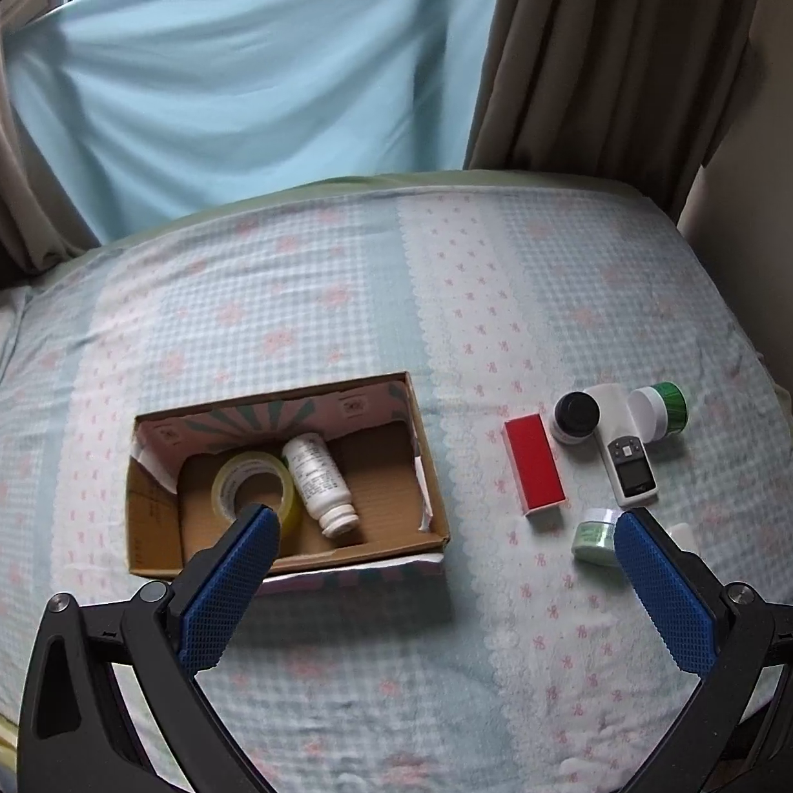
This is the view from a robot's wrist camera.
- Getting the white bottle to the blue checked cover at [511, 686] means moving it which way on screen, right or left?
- Right.
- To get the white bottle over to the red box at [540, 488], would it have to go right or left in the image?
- Right.
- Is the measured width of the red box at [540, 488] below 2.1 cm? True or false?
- False.
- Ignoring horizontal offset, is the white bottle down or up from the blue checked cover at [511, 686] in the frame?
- Up.
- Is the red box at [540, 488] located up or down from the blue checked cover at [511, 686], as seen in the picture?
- Up.
